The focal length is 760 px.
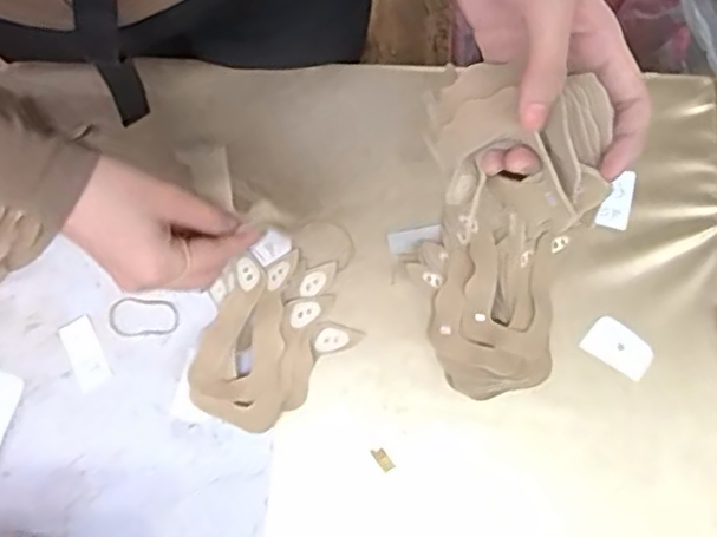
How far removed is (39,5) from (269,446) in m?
0.345

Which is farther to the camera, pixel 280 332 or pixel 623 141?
pixel 280 332

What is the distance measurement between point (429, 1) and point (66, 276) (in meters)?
0.512

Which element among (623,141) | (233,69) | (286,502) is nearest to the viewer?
(623,141)

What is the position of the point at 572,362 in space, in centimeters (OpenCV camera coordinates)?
(16.7, 7.2, 59.5)

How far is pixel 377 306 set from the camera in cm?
60.5

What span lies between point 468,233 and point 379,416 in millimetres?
158

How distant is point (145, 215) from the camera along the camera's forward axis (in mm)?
434

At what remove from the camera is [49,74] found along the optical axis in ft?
2.019

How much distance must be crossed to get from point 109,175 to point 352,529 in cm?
31.5

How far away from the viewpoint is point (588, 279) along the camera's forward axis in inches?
24.02

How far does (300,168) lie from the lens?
624 millimetres

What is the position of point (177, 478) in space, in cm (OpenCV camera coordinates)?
(-13.4, 15.5, 58.2)

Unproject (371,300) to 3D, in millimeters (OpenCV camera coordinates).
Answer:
(11, 24, 606)

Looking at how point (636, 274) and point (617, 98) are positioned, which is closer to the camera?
point (617, 98)

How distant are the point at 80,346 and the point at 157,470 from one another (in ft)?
0.368

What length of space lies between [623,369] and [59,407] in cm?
43.2

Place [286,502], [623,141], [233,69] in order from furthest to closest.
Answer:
[233,69]
[286,502]
[623,141]

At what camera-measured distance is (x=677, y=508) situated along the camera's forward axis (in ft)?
1.891

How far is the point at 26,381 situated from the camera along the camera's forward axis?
0.595 metres

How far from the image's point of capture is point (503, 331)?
22.72 inches

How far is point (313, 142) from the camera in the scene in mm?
628
